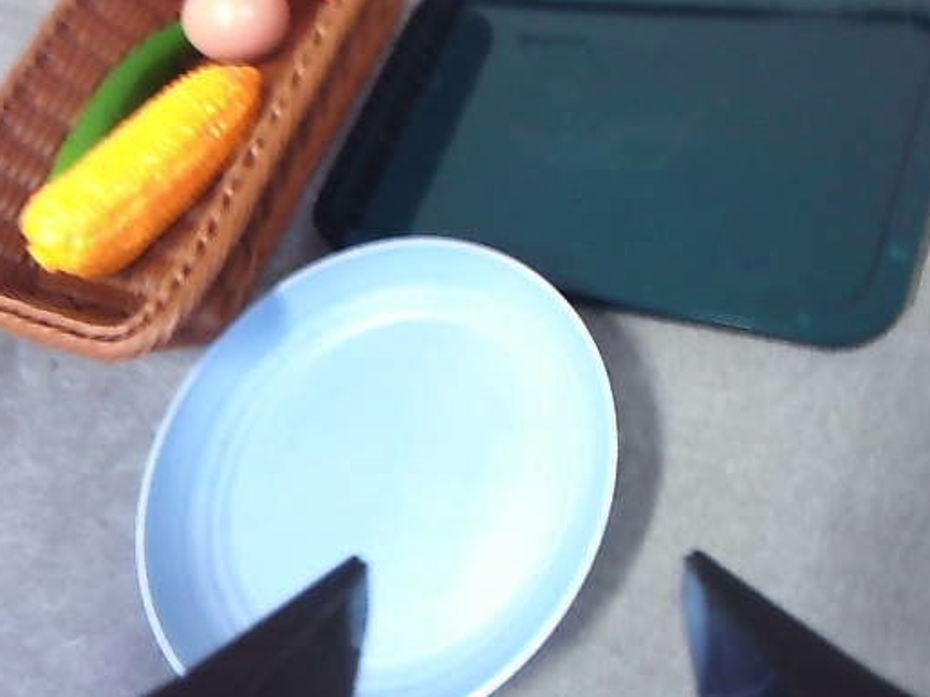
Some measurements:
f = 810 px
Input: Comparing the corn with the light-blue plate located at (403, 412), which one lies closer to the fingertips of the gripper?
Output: The light-blue plate
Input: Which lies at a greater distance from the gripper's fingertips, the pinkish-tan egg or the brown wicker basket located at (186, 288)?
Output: The pinkish-tan egg
